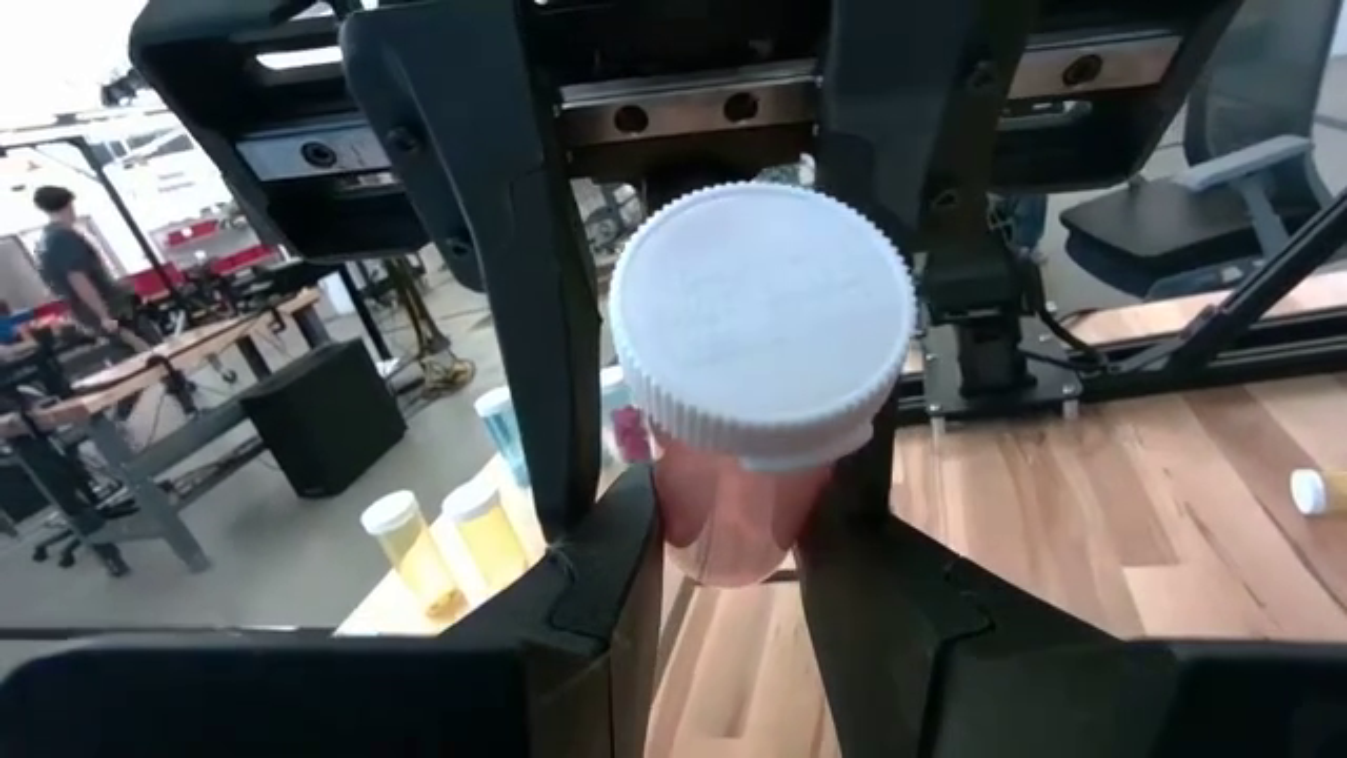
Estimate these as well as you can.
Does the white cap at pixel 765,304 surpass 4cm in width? nope
